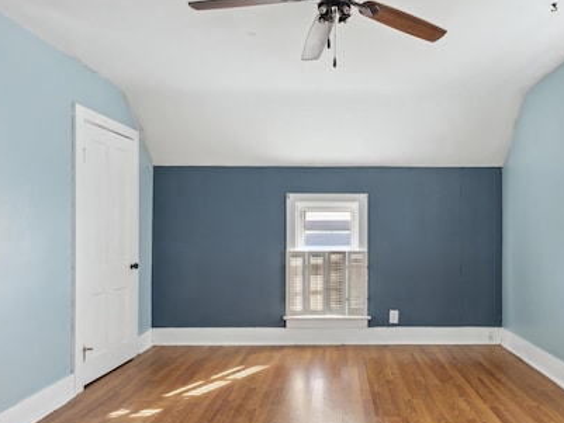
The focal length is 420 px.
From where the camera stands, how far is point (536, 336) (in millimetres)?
3345

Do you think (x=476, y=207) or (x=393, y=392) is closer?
(x=393, y=392)

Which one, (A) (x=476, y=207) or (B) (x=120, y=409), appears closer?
(B) (x=120, y=409)

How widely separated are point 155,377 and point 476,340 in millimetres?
3116

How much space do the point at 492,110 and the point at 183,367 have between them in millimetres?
3682

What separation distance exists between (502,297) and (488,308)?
7.5 inches

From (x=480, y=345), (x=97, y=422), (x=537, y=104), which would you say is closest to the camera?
(x=97, y=422)

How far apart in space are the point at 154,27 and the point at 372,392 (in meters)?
2.85

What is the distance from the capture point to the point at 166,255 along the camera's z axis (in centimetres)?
472

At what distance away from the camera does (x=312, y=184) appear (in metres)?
4.59

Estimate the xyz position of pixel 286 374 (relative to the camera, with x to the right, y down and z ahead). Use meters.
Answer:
(0.05, 1.36, 3.51)

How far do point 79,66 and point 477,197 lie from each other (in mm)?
3819

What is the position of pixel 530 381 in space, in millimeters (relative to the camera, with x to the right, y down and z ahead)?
(1946, 1336, 3021)

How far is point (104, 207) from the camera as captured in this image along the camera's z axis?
378cm

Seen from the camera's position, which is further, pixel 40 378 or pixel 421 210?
pixel 421 210

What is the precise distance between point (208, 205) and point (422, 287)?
96.6 inches

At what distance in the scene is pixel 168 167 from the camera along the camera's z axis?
477 centimetres

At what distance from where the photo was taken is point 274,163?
4616 millimetres

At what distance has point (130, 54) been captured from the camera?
3.25m

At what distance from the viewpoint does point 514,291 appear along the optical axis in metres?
3.89

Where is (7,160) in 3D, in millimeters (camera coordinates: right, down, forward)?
(-1601, -293, 2814)

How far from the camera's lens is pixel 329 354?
403 centimetres

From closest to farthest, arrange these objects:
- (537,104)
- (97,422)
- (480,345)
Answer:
(97,422)
(537,104)
(480,345)
